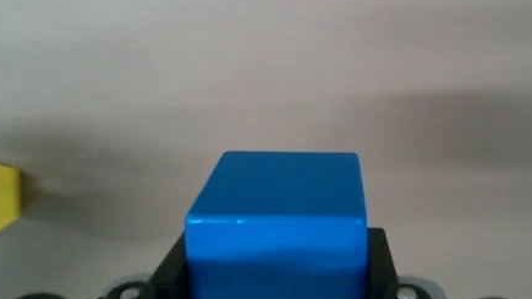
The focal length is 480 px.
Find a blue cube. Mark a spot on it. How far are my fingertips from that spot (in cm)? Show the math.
Where the fingertips would meet: at (287, 254), depth ≈ 16.4 cm
Blue cube: at (275, 223), depth ≈ 12.7 cm
Forward = object depth - fingertip depth = 12.7 - 16.4 = -3.7 cm
Right of the fingertips ≈ -0.1 cm
Down from the fingertips ≈ -2.2 cm
Straight-line distance = √(forward² + right² + down²) = √((-3.7)² + (-0.1)² + (-2.2)²) = 4.3 cm
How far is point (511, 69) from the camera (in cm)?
32.9
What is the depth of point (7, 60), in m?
0.38
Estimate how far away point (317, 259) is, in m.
0.13
